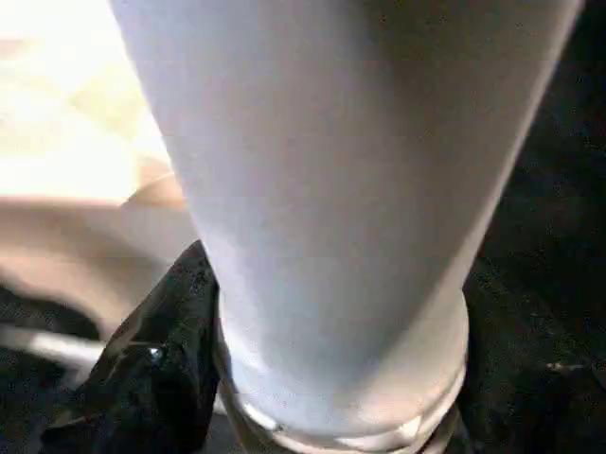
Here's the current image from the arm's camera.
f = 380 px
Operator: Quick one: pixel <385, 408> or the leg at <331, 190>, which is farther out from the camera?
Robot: Pixel <385, 408>
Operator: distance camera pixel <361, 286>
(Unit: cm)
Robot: About 5.5 centimeters
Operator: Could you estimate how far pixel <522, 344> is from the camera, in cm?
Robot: About 6.4 centimeters
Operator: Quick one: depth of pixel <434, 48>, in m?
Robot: About 0.037 meters
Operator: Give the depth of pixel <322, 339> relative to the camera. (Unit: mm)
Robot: About 62 millimeters
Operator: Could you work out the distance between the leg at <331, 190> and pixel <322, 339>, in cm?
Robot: About 2.8 centimeters
